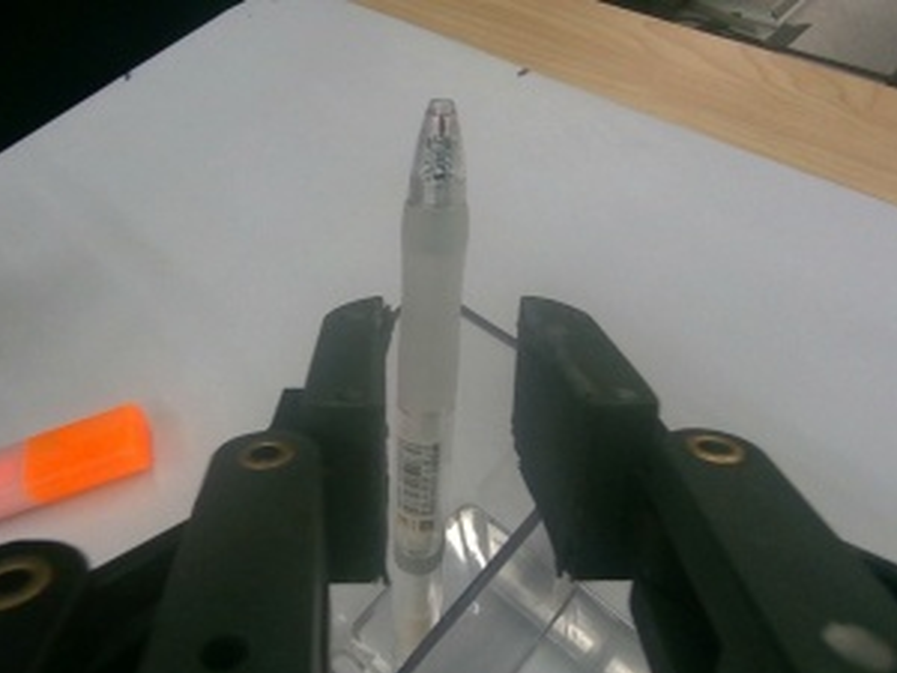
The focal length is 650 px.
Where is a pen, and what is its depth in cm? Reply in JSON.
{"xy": [435, 213], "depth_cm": 10.8}
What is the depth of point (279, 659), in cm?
5.0
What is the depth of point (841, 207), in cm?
25.1
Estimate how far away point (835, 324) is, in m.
0.223
